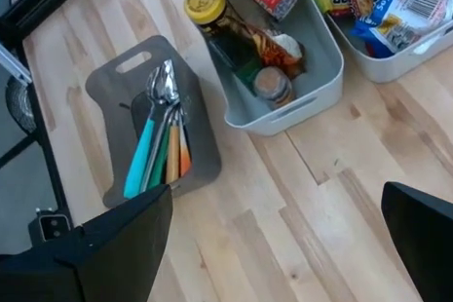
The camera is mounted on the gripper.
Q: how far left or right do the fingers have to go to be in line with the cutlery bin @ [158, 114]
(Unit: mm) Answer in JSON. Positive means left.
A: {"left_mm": 147}
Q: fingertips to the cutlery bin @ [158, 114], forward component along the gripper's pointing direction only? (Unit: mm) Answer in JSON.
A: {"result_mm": 340}
